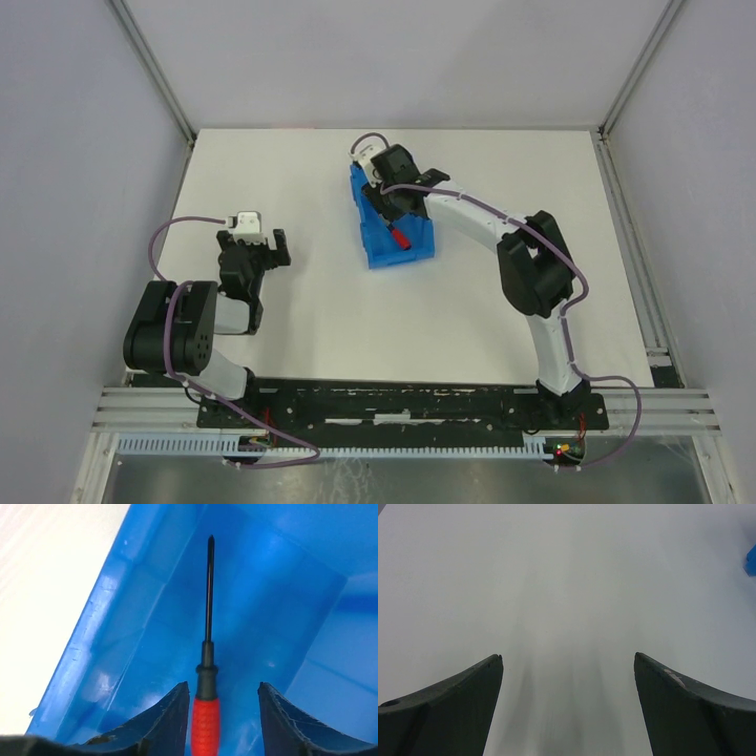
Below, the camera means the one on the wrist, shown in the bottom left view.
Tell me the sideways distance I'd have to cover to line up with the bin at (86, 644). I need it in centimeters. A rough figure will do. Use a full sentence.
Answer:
The left/right displacement of the bin at (86, 644) relative to the tool tip is 5 cm to the left.
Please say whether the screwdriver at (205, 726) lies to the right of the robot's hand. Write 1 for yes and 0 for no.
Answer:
0
